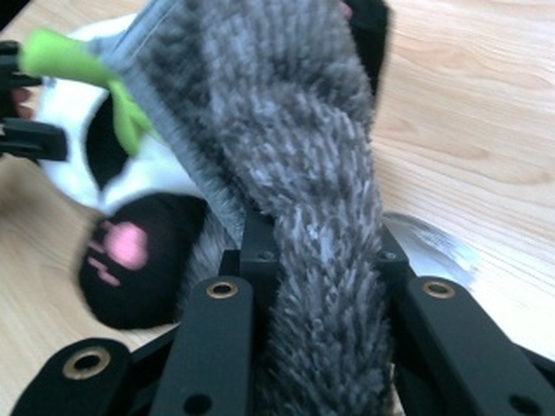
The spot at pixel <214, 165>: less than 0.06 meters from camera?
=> no
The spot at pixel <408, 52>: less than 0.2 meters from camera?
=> no
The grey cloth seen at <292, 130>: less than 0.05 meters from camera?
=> no
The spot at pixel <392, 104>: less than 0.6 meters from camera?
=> yes
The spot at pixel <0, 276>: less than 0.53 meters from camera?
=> yes
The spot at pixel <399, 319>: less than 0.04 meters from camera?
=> no
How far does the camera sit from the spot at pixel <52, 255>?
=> 0.292 meters
